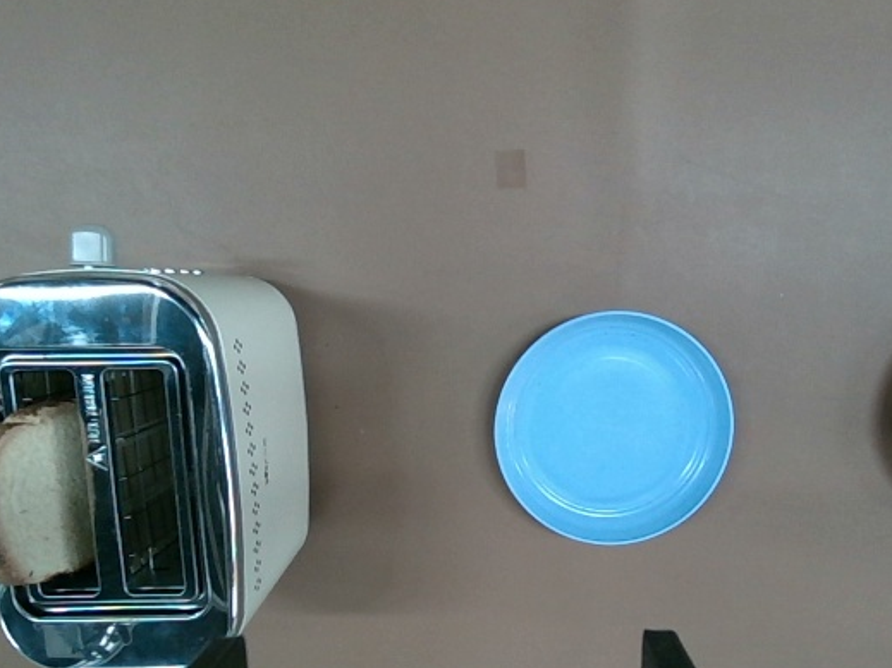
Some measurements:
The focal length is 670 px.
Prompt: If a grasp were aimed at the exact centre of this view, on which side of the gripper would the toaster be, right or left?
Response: left

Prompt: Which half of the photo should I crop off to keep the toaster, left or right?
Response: right

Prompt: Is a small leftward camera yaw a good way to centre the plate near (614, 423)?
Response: no

